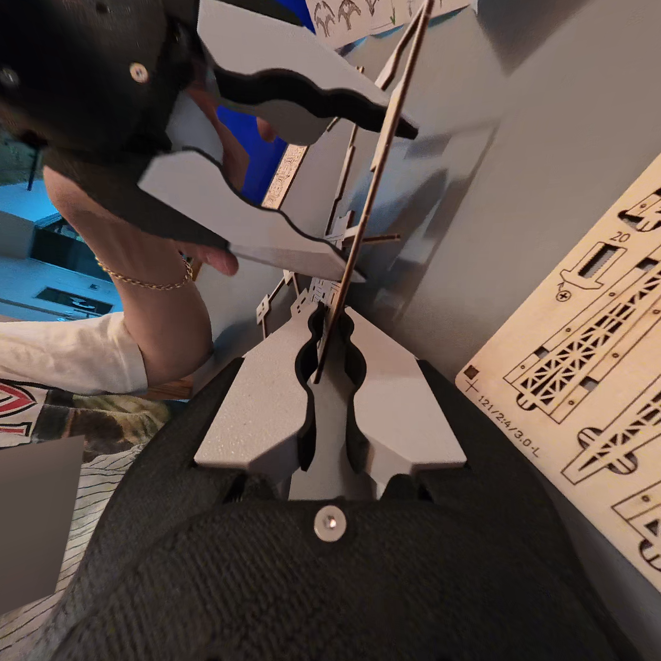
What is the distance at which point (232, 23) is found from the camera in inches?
4.36

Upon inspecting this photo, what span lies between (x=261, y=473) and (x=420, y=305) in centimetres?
10.4

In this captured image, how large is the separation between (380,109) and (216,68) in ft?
0.23

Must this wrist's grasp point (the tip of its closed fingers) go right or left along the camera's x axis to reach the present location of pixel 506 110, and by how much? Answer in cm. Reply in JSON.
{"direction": "right", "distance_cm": 8.2}

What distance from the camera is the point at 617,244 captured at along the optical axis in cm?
8.2

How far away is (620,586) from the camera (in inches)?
2.54

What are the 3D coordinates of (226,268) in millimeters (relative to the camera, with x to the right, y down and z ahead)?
(-58, -35, 155)

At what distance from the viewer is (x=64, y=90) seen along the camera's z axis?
0.331 feet

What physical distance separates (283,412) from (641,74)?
6.21 inches

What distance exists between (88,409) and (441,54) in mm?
445

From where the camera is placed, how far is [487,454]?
65mm

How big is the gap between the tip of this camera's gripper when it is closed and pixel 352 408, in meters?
0.09

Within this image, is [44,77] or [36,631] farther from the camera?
[36,631]

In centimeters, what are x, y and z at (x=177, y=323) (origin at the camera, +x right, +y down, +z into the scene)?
(-16.3, -0.8, 29.5)

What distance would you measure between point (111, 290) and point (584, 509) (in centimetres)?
584.1

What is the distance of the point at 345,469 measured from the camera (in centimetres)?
14.3

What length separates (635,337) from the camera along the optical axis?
0.07 metres

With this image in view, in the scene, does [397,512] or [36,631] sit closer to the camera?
[397,512]

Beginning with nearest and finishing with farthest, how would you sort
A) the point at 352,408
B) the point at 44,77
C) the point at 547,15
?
the point at 352,408 → the point at 44,77 → the point at 547,15

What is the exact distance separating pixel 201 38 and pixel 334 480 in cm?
20.5

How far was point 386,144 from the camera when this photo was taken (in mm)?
116

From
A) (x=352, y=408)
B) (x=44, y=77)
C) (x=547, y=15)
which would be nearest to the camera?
(x=352, y=408)

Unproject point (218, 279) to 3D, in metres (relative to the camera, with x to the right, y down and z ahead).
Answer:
(-0.218, -0.100, 0.540)

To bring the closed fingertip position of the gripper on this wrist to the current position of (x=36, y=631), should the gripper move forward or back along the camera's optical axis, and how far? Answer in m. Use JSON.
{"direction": "forward", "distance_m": 0.029}

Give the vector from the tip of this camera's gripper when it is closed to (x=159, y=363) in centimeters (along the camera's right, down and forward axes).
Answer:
(-20.7, 5.5, 18.3)

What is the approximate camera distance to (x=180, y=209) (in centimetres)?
11.3
